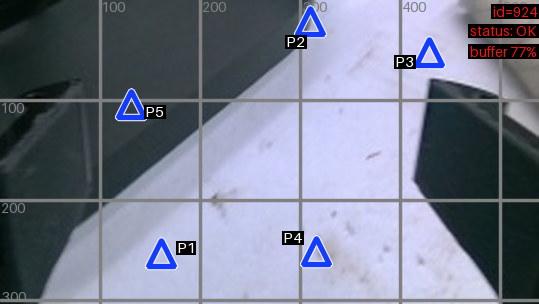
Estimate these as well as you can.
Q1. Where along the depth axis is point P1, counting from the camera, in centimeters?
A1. Roughly 19.9 centimetres.

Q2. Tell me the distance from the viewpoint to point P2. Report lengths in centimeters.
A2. Roughly 29.2 centimetres.

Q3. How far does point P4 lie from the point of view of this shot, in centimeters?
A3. Roughly 21.0 centimetres.

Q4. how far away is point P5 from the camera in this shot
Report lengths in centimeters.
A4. Roughly 24.2 centimetres.

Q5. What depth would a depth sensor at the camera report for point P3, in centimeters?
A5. Roughly 30.1 centimetres.

